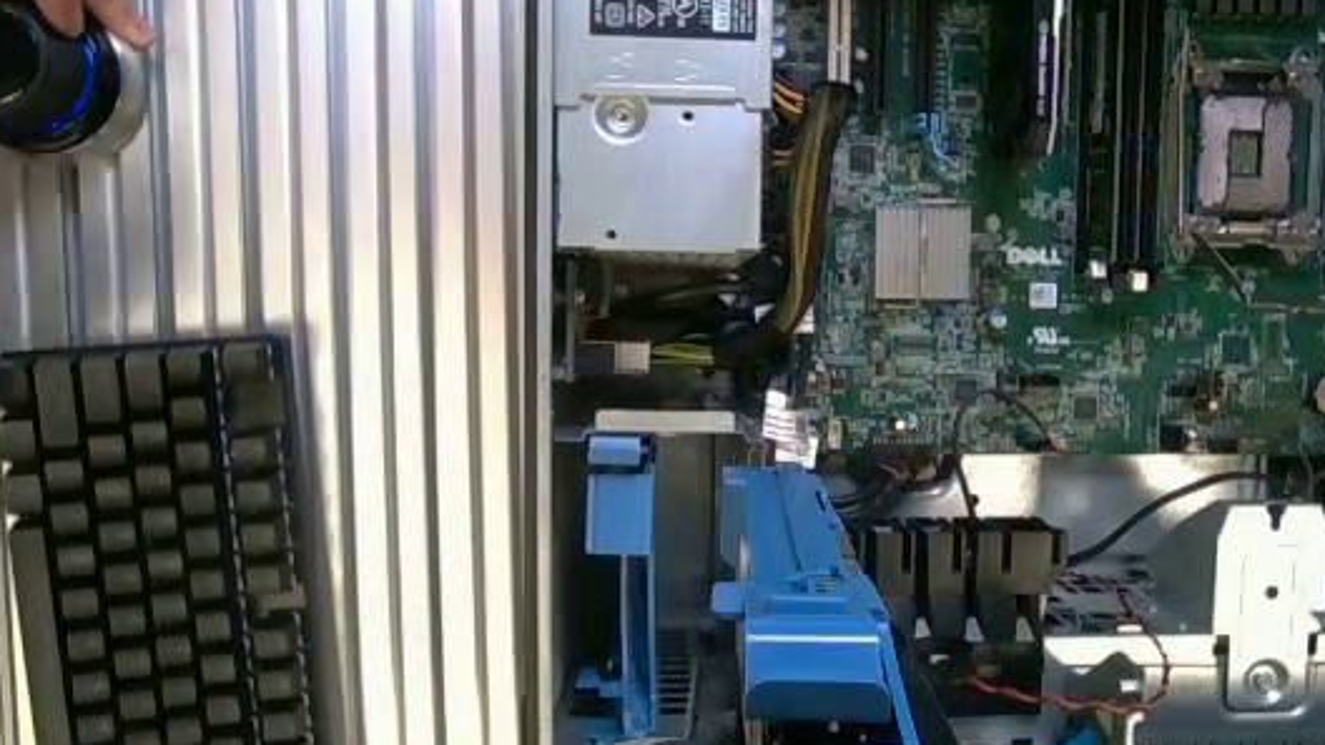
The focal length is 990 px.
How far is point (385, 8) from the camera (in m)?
0.458
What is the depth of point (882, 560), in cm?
39.1
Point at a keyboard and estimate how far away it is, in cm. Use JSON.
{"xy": [156, 628], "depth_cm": 44.1}
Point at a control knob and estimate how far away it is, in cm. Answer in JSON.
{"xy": [21, 68], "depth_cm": 40.1}
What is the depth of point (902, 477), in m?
0.459
